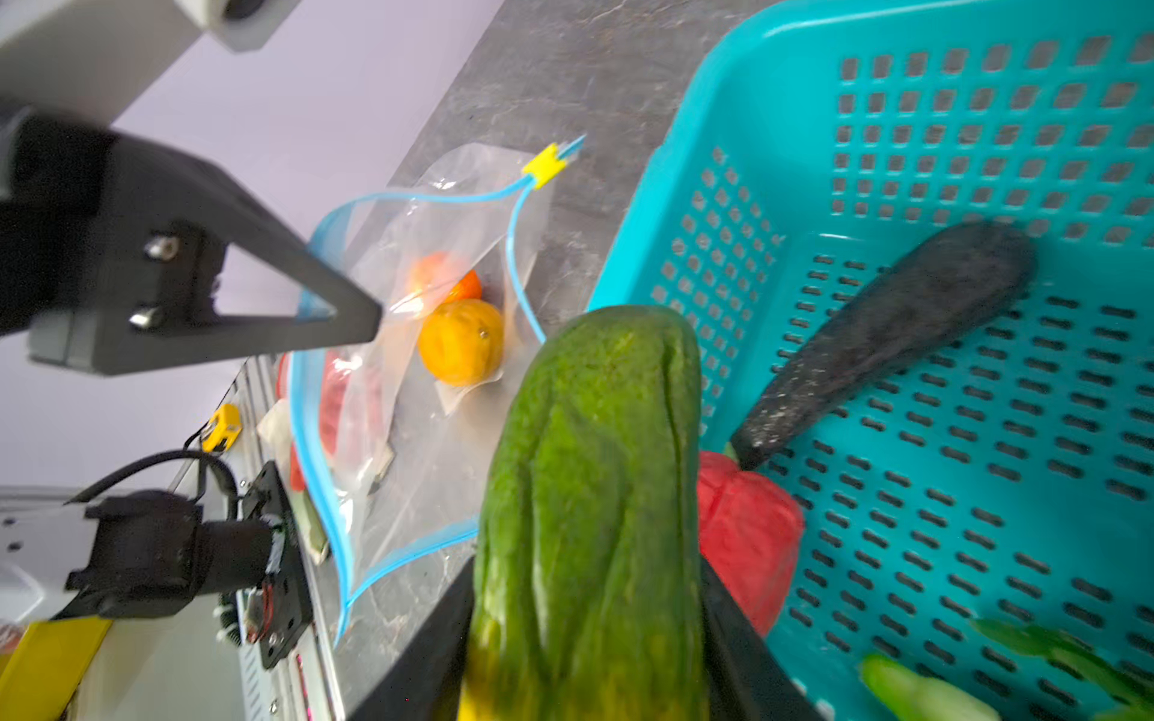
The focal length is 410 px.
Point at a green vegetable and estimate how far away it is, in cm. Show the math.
Position in the image: (594, 475)
Endpoints: (481, 513), (696, 513)
Apparent size = 696 − 481 = 215 px
Real size ≈ 3.9 cm
Distance from the camera = focal length × real size ÷ apparent size = 410 × 3.9 ÷ 215 = 7.4 cm
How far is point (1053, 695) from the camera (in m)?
0.144
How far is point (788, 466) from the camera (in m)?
0.206
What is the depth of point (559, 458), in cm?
7.4
